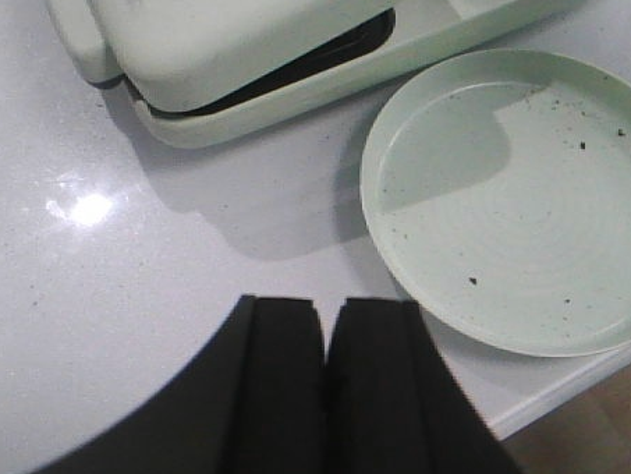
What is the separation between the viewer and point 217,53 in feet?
1.005

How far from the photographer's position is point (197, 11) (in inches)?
12.11

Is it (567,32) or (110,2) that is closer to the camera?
(110,2)

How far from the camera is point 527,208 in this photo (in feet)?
1.255

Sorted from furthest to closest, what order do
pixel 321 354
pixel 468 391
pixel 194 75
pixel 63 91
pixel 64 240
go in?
pixel 63 91 > pixel 64 240 > pixel 468 391 > pixel 194 75 > pixel 321 354

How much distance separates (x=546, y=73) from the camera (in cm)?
40.9

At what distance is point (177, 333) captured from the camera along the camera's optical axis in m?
0.361

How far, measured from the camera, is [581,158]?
395 millimetres

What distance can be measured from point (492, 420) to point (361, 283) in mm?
94

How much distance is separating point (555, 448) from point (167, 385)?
1094mm

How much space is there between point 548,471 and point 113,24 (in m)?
0.971

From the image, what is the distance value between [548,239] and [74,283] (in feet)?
0.841

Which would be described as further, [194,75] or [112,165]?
[112,165]

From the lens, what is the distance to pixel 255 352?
0.098 meters

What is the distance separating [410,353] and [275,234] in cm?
28.8

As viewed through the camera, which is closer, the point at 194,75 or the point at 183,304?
the point at 194,75

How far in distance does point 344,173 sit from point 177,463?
13.14 inches

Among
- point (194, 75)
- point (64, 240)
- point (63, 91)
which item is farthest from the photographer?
point (63, 91)

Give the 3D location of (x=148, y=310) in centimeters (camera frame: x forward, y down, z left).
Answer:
(36.6, 3.8, 8.8)

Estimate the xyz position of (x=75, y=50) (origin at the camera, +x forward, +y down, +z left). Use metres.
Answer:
(0.328, -0.089, 0.115)

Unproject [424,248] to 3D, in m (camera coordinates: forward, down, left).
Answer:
(0.373, 0.006, -0.059)

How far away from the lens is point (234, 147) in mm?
406

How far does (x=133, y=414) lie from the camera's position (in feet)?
0.262
